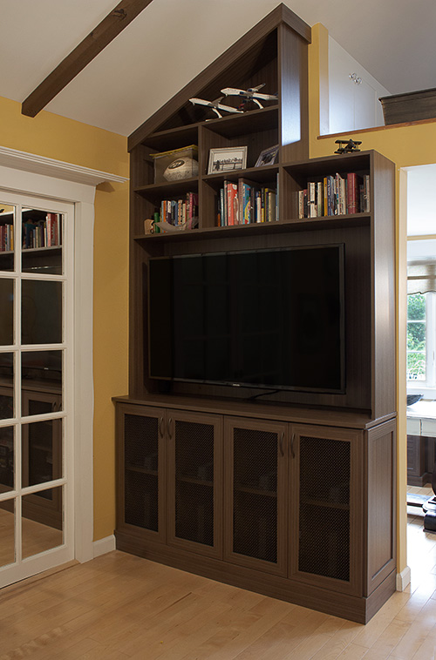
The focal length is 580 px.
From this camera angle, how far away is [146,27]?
9.46 ft

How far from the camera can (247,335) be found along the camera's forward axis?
325cm

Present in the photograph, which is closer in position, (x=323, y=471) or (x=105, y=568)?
(x=323, y=471)

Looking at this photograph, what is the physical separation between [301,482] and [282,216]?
1.36 metres

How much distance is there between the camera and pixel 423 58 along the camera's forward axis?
153 inches

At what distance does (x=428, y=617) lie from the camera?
9.01 feet

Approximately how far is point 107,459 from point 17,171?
176 cm

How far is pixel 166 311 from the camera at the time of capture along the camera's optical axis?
360 cm

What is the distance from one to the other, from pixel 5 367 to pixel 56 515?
92 cm

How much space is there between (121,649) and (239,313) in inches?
69.1

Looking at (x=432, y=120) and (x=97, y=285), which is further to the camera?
(x=97, y=285)

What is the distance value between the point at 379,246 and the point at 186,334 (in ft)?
4.20

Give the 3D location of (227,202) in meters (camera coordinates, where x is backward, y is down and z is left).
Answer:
(-3.27, -0.72, -0.05)

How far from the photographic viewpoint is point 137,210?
12.1 ft

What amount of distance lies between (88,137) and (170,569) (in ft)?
8.38

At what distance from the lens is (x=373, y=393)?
9.07ft

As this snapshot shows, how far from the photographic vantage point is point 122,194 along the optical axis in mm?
3645

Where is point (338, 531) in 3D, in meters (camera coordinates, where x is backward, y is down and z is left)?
(-2.75, 0.96, -0.57)

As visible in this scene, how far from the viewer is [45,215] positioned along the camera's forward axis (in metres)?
3.24

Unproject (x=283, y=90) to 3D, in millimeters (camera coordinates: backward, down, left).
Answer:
(-3014, -1245, -342)
